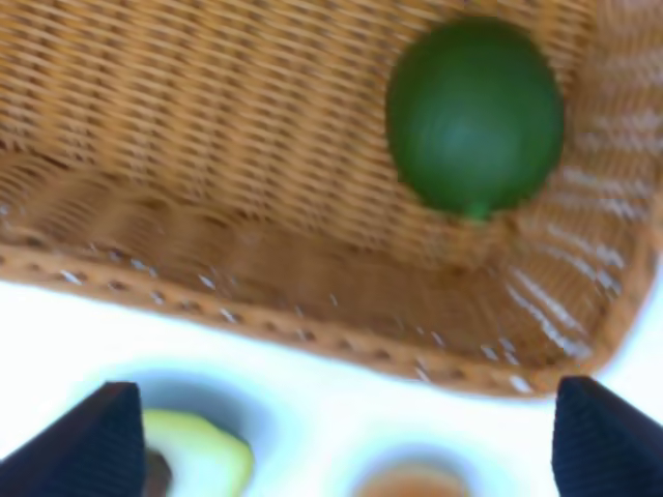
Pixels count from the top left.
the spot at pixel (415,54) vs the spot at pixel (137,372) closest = spot at pixel (415,54)
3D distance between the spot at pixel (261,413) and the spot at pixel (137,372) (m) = 0.060
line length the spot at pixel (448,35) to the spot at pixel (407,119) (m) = 0.032
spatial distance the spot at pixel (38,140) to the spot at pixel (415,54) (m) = 0.141
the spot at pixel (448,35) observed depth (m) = 0.218
